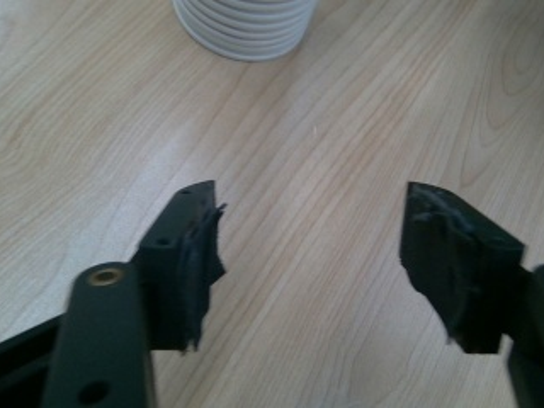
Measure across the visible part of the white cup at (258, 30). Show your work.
Actual size ≈ 5.8 cm
Endpoints: (187, 30), (305, 30)
Size in pixels = 305 - 187 = 118 px
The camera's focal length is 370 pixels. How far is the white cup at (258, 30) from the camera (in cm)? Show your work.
Depth = focal length × actual size / size in pixels = 370 × 5.8 / 118 = 18.2 cm
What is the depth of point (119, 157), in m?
0.16
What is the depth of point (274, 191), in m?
0.17
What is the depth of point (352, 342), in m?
0.15
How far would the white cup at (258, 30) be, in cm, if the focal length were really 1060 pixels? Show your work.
Depth = focal length × actual size / size in pixels = 1060 × 5.8 / 118 = 52.1 cm
